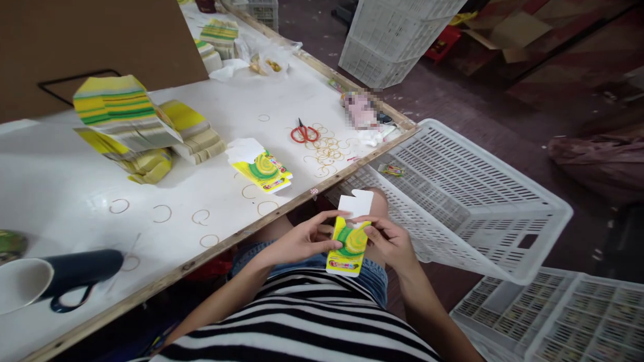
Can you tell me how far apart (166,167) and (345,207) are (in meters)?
0.407

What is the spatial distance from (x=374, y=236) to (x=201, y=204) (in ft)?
1.181

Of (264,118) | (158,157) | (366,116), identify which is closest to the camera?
(158,157)

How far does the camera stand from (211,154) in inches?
14.98

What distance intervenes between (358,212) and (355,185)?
393mm

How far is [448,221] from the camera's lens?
0.846 meters

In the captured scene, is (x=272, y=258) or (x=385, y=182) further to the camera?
(x=385, y=182)

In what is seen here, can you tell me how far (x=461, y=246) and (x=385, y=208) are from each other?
0.245m

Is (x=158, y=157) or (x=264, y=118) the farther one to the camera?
(x=264, y=118)

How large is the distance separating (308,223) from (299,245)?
0.044 m

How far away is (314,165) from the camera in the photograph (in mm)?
435

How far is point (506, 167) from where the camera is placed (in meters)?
0.653

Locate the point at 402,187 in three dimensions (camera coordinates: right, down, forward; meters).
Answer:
(0.397, 0.040, 0.862)

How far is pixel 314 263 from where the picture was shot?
0.373 m

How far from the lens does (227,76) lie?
50.9cm

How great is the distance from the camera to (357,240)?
10.83 inches

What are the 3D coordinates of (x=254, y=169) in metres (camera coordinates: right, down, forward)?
(-0.139, -0.032, 0.331)

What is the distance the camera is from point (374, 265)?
0.397 meters

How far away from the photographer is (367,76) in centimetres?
150.4

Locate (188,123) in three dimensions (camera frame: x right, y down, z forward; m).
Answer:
(-0.303, -0.173, 0.351)

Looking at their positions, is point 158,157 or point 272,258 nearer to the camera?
point 272,258

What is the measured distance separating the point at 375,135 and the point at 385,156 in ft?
1.595

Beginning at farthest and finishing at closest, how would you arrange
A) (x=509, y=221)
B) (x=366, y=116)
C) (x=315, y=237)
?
(x=509, y=221) → (x=366, y=116) → (x=315, y=237)
